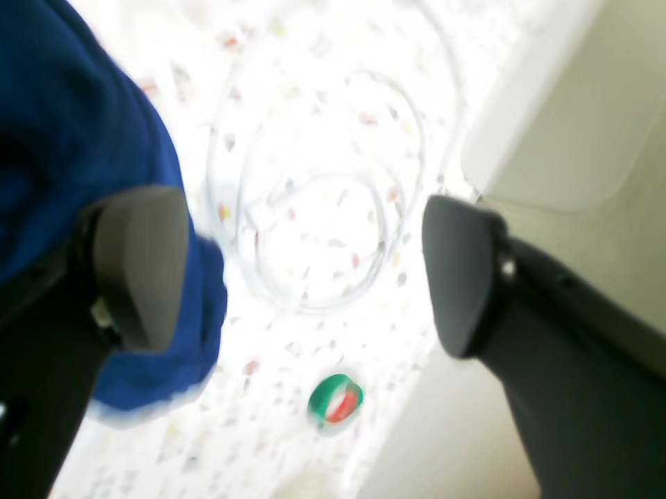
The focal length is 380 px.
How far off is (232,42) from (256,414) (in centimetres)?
24.9

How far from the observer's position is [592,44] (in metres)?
0.369

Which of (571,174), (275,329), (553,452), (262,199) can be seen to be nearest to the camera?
(553,452)

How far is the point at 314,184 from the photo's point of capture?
24.9cm

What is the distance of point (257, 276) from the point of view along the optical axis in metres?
0.245

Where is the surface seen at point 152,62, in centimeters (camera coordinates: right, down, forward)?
(-8.3, -8.7, 16.8)

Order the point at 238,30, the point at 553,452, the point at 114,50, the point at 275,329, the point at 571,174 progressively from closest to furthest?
the point at 553,452, the point at 114,50, the point at 238,30, the point at 275,329, the point at 571,174

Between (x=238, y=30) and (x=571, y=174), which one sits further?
(x=571, y=174)

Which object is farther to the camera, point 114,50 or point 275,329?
point 275,329

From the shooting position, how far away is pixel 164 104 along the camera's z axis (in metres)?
0.177

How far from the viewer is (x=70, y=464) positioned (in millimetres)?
204

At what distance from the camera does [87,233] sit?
0.215 feet

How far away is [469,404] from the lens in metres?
0.526

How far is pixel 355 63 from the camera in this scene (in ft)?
0.778

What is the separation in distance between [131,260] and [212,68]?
5.86 inches

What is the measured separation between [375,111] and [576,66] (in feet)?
0.781

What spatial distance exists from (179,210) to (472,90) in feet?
0.951

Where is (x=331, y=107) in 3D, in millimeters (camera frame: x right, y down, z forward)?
(-2, -88, 237)

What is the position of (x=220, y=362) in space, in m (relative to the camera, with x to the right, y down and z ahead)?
(-0.076, 0.076, 0.248)

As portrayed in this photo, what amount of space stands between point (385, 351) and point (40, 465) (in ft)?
1.063

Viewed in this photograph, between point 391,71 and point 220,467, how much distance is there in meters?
0.310

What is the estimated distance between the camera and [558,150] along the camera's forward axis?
1.200 feet

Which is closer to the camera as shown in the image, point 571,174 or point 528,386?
point 528,386
